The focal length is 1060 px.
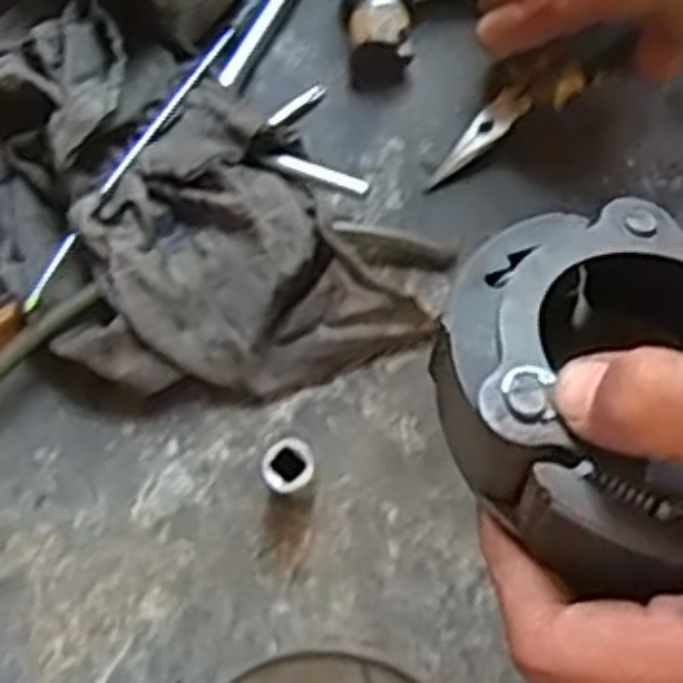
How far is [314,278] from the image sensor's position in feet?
1.699

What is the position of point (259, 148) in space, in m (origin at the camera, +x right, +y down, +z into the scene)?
(-0.041, -0.097, 0.524)

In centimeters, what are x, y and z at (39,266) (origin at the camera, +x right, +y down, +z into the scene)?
(-14.5, -3.7, 51.3)

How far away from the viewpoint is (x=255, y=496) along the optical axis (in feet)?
1.646

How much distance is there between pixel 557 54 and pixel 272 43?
0.157 m

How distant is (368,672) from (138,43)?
0.323 metres

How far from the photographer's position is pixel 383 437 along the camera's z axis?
0.508 metres

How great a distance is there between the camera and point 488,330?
0.279 metres

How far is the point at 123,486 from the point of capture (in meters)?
0.508

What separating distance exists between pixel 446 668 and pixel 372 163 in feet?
0.801

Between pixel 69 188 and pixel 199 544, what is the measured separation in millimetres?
178

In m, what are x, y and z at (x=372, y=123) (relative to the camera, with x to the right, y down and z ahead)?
(0.016, -0.117, 0.560)

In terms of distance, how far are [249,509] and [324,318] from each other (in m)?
0.093

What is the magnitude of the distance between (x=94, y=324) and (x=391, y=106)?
0.195 metres

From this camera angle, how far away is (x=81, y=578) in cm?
49.4

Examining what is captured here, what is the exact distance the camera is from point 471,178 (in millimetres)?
545

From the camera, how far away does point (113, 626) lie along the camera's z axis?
1.596ft

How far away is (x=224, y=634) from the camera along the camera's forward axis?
1.586 ft
